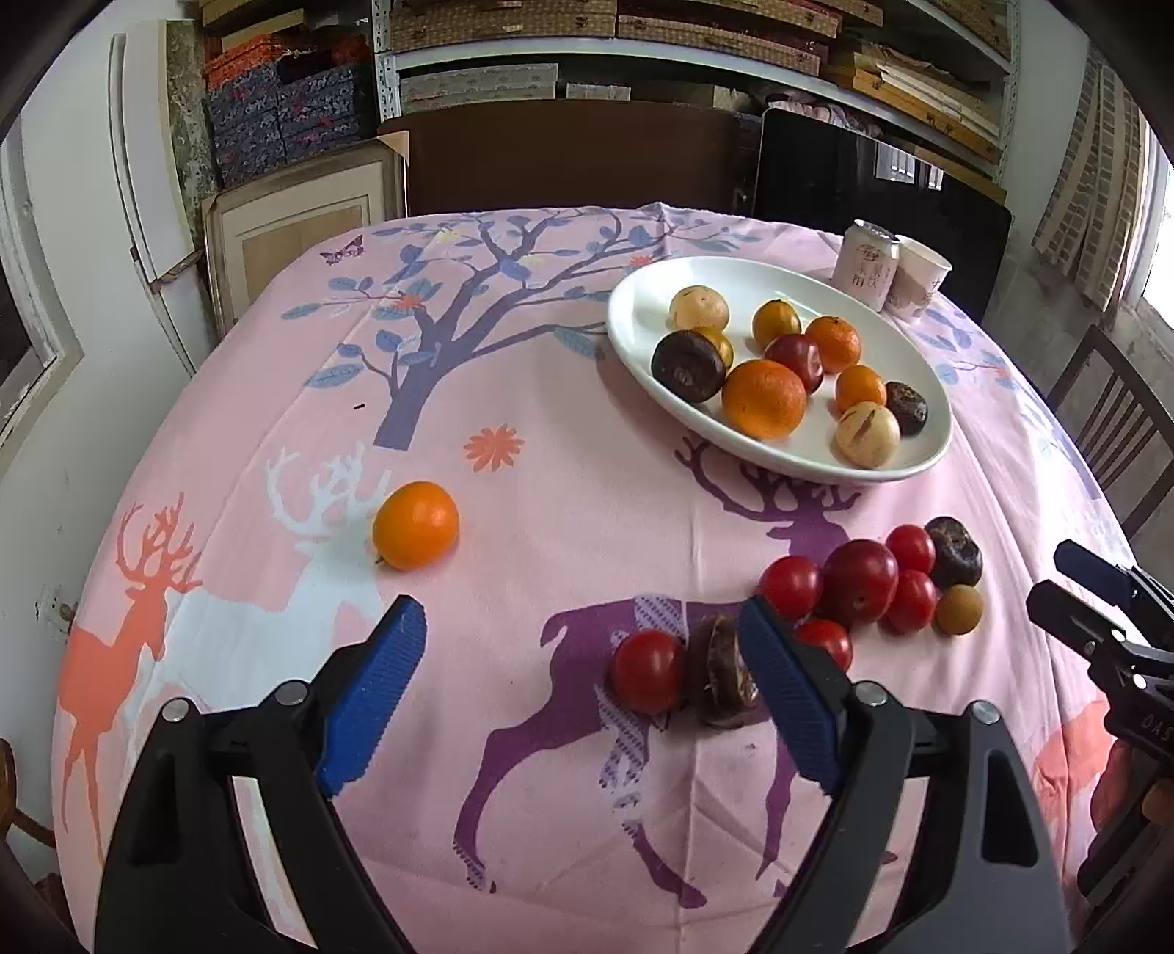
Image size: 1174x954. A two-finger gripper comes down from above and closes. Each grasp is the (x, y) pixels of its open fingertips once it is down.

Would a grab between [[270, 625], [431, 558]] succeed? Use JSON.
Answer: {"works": false, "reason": "finger_hits_object"}

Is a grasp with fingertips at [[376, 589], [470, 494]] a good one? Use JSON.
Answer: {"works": true}

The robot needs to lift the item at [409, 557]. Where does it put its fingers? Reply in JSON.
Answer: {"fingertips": [[352, 525], [501, 542]]}

